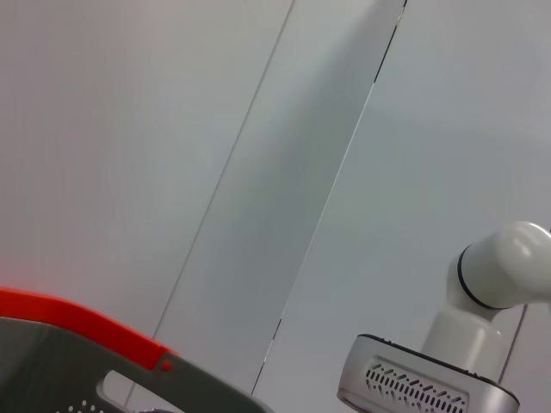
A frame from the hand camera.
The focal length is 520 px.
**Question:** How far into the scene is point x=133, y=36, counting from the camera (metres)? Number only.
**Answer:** 0.502

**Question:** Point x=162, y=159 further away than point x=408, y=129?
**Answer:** no

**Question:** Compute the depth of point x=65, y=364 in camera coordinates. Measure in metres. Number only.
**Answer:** 0.484

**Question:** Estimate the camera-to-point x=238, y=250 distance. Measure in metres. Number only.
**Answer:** 0.796

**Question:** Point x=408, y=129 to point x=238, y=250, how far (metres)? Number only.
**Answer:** 0.394

